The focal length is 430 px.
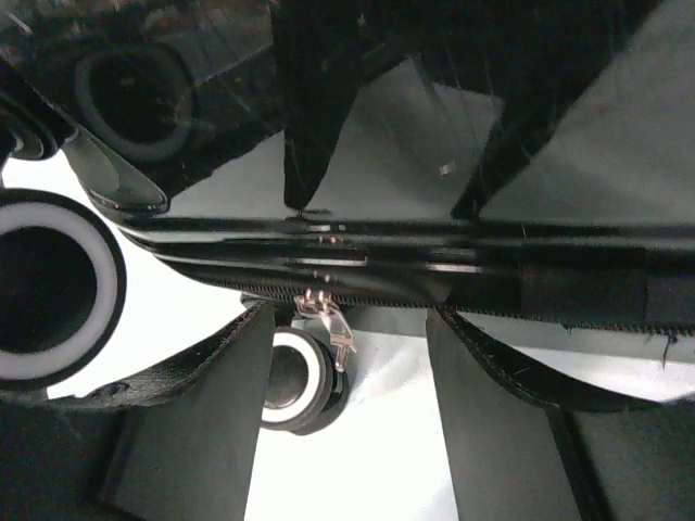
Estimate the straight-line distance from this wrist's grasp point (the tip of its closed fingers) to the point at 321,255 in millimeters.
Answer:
22

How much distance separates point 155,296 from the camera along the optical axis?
0.360 meters

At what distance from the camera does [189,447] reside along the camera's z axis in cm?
7.4

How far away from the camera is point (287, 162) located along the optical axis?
132 millimetres

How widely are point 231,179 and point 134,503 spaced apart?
10.3 centimetres

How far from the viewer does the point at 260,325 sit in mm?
127

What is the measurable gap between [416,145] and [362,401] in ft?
0.624

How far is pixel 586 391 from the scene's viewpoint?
72 millimetres

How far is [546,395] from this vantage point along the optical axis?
2.73 inches

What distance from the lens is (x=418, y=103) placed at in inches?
4.20

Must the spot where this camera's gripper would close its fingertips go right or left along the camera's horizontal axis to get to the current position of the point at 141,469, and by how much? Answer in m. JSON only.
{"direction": "left", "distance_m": 0.028}

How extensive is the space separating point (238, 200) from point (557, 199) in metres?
0.103

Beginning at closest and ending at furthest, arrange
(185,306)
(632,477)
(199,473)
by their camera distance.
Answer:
(632,477) → (199,473) → (185,306)

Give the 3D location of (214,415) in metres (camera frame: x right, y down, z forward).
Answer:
(-0.027, 0.033, 0.087)

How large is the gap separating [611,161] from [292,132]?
8.6cm

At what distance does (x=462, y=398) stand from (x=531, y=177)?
2.46 inches

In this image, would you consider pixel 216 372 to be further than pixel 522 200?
No

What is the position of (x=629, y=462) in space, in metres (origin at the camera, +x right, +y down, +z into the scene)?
(0.031, 0.022, 0.045)

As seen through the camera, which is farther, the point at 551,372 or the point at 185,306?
the point at 185,306

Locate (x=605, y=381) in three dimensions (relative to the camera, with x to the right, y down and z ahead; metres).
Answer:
(0.138, 0.067, 0.222)

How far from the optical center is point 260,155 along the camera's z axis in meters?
0.132

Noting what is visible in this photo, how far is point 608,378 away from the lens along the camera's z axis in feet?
0.729

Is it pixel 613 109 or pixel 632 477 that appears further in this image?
pixel 613 109

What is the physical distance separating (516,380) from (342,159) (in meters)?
0.078

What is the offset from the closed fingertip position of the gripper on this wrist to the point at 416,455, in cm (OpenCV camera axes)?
(4.1, 9.6, 9.0)

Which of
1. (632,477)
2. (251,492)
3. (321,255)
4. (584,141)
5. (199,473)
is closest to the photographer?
(632,477)

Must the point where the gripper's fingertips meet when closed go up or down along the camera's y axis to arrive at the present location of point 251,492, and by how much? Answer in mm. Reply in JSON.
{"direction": "down", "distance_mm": 132}
